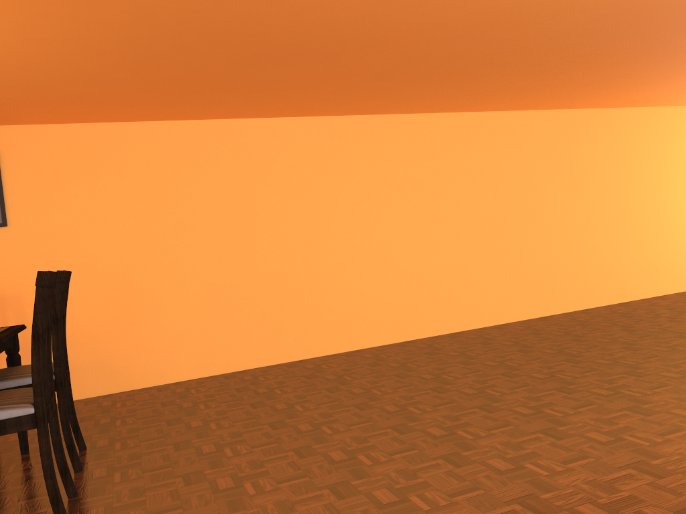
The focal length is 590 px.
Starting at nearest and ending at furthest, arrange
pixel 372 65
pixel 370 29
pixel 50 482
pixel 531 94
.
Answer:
pixel 50 482 < pixel 370 29 < pixel 372 65 < pixel 531 94

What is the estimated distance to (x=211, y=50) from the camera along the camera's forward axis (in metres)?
2.68

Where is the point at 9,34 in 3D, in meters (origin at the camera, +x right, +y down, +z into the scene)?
(-1.27, -0.85, 2.26)

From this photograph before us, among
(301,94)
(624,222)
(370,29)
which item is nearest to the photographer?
(370,29)

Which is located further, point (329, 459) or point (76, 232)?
point (76, 232)

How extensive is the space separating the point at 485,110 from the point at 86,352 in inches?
134

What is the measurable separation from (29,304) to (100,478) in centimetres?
177

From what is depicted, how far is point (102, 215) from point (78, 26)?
66.9 inches

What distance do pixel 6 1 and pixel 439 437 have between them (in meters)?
2.18

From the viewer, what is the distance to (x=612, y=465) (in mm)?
1857

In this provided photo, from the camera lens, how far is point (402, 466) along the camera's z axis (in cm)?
204

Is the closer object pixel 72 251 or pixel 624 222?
pixel 72 251

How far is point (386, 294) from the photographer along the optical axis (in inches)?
175

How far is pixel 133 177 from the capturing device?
3827 millimetres

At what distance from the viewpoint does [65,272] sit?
2363mm

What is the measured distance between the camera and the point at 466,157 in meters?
4.70

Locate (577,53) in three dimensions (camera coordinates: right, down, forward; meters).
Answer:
(1.34, -1.16, 3.39)

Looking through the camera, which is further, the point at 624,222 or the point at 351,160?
the point at 624,222

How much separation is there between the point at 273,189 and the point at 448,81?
1.37 m

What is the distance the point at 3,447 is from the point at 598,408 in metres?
2.69

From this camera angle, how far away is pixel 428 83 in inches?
145

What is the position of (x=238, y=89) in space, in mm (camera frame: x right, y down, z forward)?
(-591, -946, 3350)

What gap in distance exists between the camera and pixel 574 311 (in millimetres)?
5023
